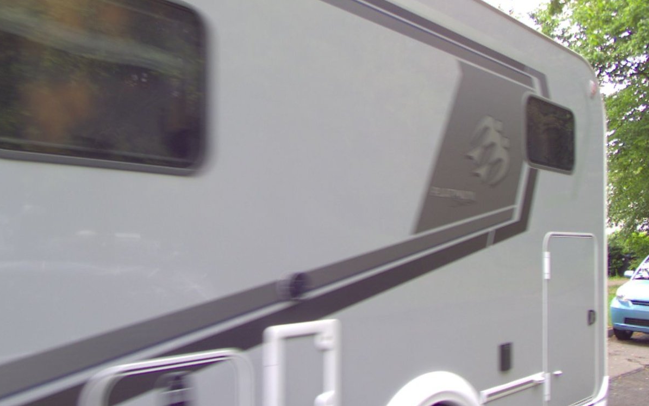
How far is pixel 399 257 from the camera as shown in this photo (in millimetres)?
2288

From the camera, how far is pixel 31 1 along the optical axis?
135 centimetres

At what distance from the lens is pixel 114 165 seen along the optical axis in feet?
5.31

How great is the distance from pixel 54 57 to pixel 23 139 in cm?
32

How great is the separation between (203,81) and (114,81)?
11.3 inches

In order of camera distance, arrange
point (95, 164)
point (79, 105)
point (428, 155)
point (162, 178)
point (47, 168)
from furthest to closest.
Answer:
point (428, 155) > point (79, 105) > point (162, 178) > point (95, 164) > point (47, 168)

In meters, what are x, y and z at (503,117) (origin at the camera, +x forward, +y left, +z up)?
(3.09, -0.98, 0.44)

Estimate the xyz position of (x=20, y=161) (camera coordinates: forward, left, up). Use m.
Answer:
(1.38, 0.80, 0.10)

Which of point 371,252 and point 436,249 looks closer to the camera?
point 371,252

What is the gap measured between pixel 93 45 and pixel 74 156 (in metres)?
0.49

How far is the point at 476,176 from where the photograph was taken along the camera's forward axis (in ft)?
9.42

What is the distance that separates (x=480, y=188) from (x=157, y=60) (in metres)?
1.84

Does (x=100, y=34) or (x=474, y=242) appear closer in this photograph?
(x=100, y=34)

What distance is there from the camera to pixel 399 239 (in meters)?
2.37

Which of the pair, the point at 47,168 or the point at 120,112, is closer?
the point at 47,168

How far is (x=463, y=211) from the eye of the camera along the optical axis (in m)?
2.76

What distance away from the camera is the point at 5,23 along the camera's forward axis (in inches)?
55.8

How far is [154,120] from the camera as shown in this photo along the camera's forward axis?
5.58ft

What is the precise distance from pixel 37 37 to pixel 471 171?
2078 mm

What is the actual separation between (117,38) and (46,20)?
277mm

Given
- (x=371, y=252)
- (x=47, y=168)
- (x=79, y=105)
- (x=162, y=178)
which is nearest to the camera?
(x=47, y=168)

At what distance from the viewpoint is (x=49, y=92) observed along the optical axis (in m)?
1.53

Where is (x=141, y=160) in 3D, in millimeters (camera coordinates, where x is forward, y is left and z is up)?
(1664, 574, 128)
